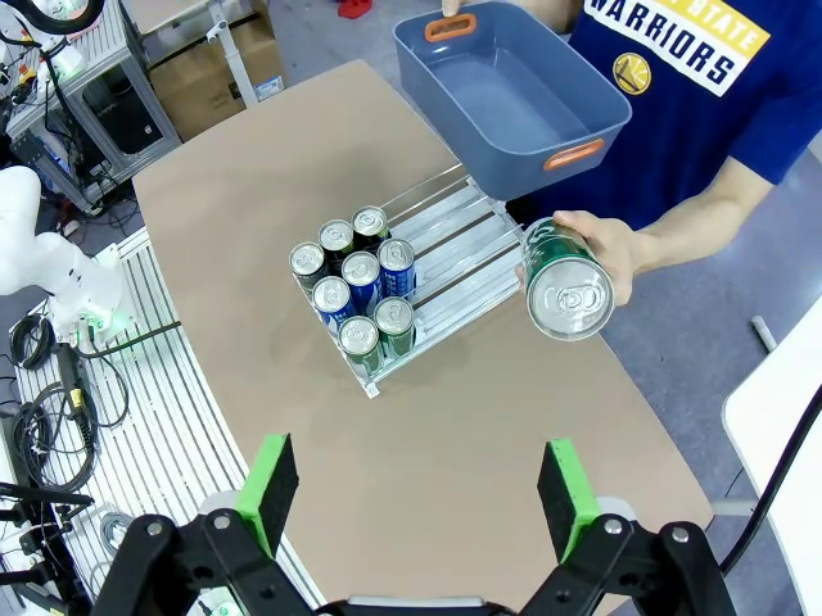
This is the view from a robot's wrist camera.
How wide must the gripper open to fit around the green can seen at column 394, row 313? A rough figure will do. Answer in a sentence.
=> Width-wise, the green can seen at column 394, row 313 comes in at 4 cm.
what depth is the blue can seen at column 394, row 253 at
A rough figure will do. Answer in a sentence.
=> The estimated depth of the blue can seen at column 394, row 253 from the camera is 63 cm.
